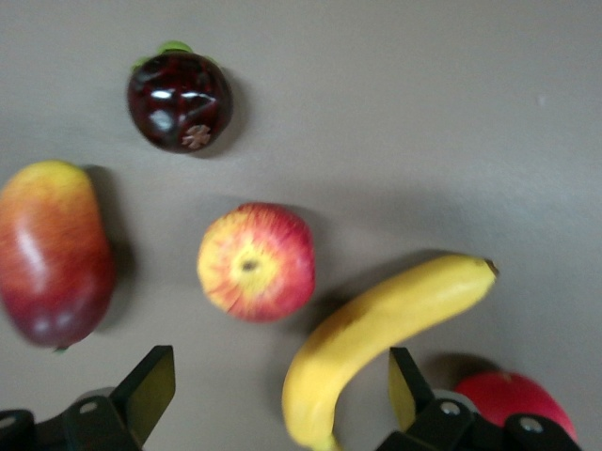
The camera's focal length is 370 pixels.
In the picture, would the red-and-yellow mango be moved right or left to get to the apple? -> Right.
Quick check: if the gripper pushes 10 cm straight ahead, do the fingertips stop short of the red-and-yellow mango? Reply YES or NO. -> NO.
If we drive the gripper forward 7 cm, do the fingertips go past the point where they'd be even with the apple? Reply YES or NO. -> YES.
